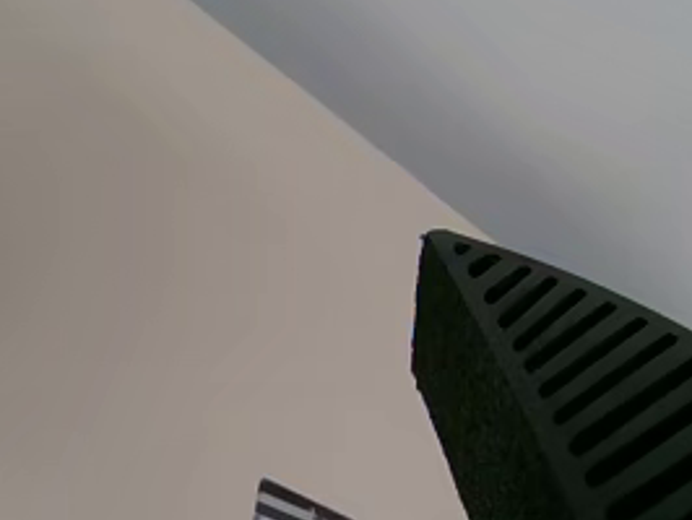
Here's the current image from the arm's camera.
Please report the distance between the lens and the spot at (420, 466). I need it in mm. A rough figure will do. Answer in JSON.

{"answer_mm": 495}

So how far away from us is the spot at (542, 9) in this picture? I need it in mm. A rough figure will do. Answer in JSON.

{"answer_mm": 499}

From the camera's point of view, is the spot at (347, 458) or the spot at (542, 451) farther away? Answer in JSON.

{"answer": "spot at (347, 458)"}

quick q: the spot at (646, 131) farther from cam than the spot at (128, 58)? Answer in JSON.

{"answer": true}

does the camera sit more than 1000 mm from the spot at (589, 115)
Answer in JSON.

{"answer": false}

